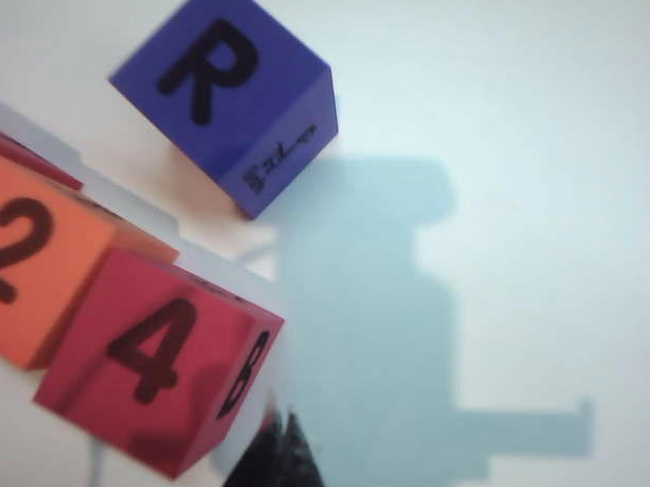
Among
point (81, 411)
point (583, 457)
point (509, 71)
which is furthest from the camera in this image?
point (509, 71)

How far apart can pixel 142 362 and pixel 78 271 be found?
1.32 inches

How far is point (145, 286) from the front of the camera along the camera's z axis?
0.464 feet

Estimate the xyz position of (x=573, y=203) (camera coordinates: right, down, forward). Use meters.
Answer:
(0.096, -0.016, 0.184)

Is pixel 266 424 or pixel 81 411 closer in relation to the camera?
pixel 81 411

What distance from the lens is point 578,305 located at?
17.9cm

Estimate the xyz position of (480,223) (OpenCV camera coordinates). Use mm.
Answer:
(61, -8, 186)

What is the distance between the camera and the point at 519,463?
17.4cm

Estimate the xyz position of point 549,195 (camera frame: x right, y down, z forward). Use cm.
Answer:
(8.7, -1.9, 18.5)

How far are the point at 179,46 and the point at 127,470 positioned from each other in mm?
155

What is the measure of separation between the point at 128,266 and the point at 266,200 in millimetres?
61

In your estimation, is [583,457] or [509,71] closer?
[583,457]

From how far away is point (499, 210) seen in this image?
0.610 feet

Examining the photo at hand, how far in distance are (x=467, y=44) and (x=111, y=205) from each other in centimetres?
16.1

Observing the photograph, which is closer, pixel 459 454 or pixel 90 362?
pixel 90 362

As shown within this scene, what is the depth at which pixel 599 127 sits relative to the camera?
0.187 meters

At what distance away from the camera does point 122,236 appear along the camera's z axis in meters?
0.148

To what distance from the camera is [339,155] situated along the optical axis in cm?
19.4

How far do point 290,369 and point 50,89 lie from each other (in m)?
0.158

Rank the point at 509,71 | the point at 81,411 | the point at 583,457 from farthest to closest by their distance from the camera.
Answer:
the point at 509,71
the point at 583,457
the point at 81,411

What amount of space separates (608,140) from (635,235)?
0.126 feet

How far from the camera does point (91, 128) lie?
204mm

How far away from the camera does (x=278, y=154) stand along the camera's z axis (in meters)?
0.163
